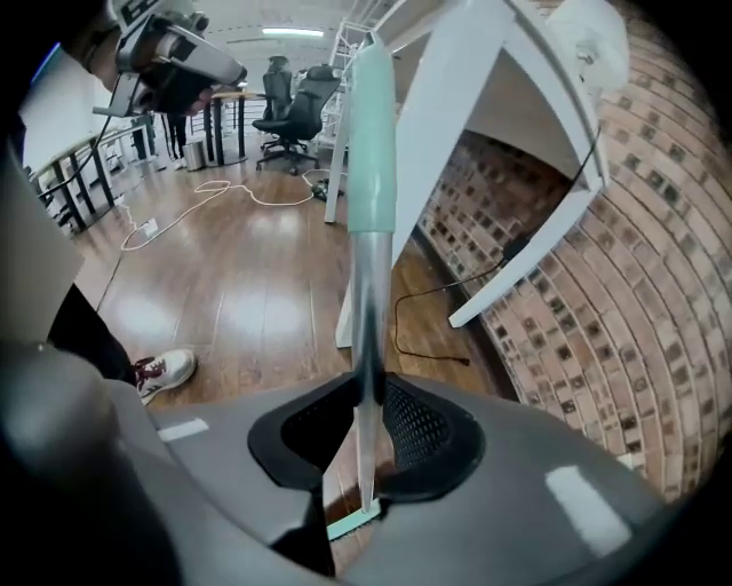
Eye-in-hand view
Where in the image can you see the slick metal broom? column 366, row 310
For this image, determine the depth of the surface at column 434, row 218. The surface at column 434, row 218 lies at roughly 918 millimetres from the camera.
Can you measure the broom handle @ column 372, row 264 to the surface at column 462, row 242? The 3D distance between the broom handle @ column 372, row 264 and the surface at column 462, row 242 comes to 826 millimetres.
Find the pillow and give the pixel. I can't see the pillow here.
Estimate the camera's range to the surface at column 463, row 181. Looking through the camera, the surface at column 463, row 181 is about 688 millimetres away.
